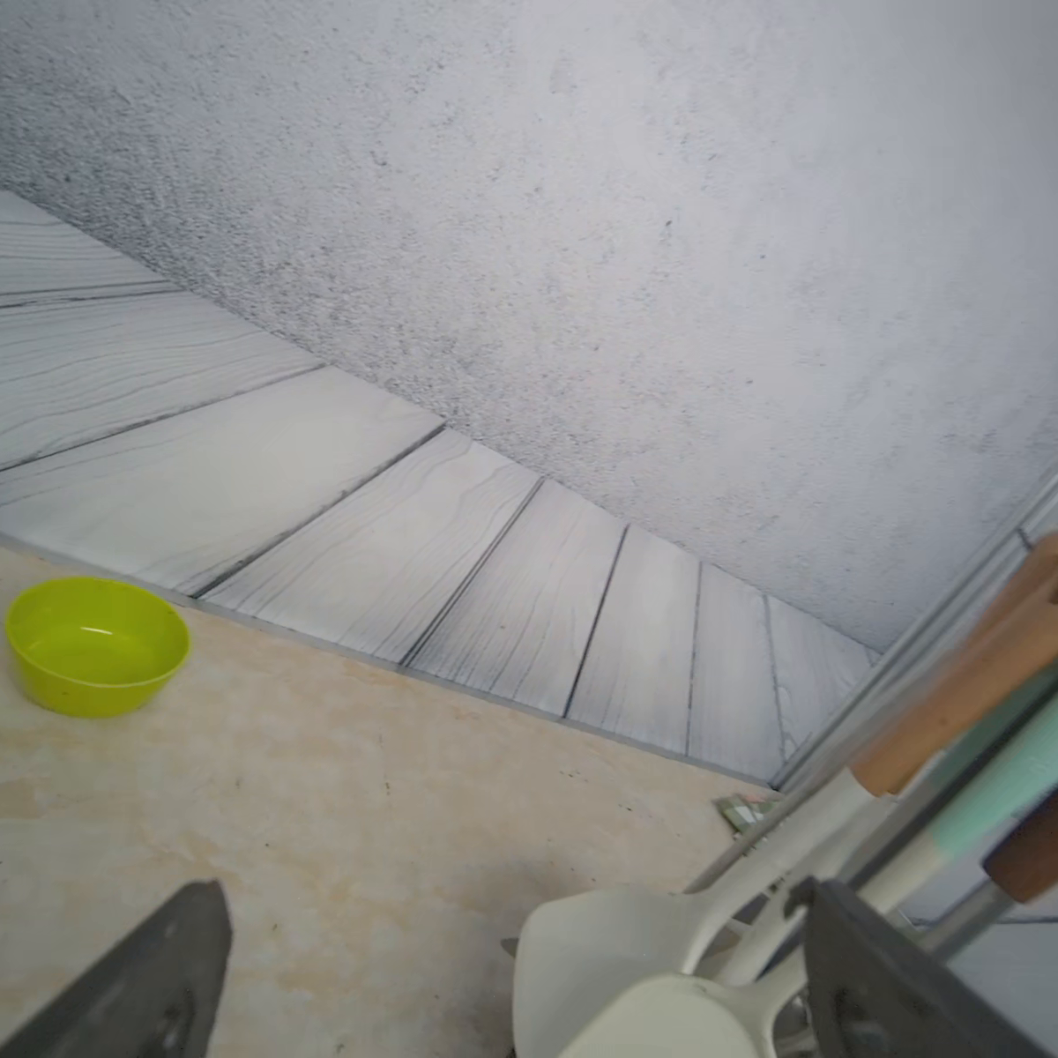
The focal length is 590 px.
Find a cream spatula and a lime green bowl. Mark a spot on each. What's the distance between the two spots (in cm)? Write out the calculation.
Cream spatula: at (598, 935), depth ≈ 33.7 cm
Lime green bowl: at (95, 647), depth ≈ 45.3 cm
Offset in the image plane ≈ 39.0 cm
Depth offset = 45.3 - 33.7 = 11.6 cm
Total distance = sqrt(offset in the image plane^2 + depth offset^2) = sqrt(39.0^2 + 11.6^2) = 40.7 cm
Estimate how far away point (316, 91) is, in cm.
42.7
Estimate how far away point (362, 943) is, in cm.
39.0
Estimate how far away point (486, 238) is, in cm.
50.5
